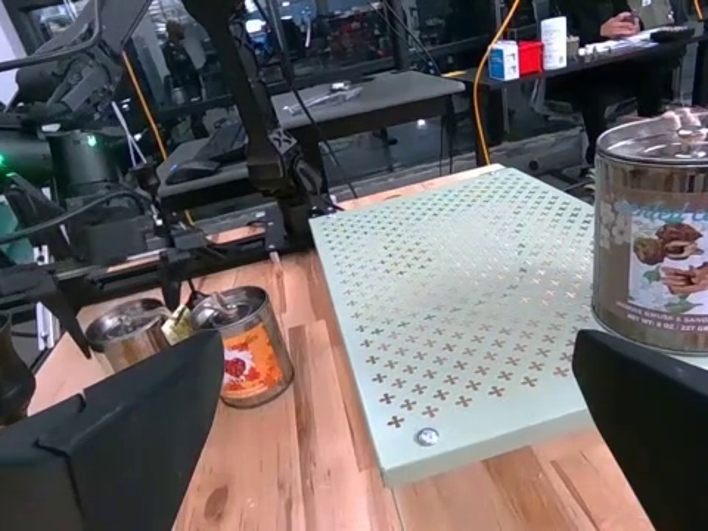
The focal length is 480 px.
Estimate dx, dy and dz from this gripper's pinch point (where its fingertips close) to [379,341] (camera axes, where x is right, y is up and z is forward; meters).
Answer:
(0.002, -0.023, 0.160)

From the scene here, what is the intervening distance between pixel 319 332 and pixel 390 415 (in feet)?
1.104

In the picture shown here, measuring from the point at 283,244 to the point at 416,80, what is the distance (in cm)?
76.3

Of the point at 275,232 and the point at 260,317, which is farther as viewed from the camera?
the point at 275,232

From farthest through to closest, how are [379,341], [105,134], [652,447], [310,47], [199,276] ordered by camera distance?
[310,47] → [199,276] → [105,134] → [379,341] → [652,447]

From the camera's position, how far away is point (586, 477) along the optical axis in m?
0.318

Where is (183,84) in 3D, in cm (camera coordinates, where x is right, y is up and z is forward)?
(-123.3, 131.0, 348.7)

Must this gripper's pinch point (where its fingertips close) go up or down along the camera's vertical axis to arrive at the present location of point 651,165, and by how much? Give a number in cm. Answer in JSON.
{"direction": "up", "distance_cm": 5.8}

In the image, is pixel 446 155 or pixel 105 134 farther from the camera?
pixel 446 155

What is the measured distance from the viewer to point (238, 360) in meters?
0.430

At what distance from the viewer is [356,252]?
37.9 cm

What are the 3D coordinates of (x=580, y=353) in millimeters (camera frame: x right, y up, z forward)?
(50, -19, 104)

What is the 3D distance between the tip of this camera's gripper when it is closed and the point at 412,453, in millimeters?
105

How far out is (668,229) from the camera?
0.190 metres

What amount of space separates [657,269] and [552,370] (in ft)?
0.208

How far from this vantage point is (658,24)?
2.890 m

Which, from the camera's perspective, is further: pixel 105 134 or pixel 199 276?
pixel 199 276

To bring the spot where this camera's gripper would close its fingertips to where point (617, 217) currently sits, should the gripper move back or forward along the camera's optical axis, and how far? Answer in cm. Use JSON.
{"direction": "forward", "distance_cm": 9.7}

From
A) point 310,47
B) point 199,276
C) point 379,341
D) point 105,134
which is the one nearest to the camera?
point 379,341

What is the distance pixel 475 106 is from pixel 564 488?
2.769 meters

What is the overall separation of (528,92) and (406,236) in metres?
3.428

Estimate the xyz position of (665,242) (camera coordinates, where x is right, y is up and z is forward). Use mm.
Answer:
(129, 9, 194)

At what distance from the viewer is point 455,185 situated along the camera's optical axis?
46.8 centimetres

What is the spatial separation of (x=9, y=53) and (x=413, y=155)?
269.8 centimetres

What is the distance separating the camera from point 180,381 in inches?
3.35

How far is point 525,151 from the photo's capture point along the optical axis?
343.7cm

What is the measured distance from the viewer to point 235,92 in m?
0.638
